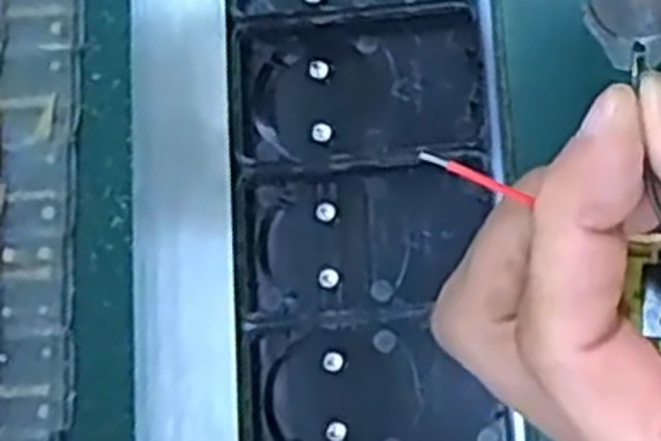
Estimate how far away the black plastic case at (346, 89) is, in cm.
30.2
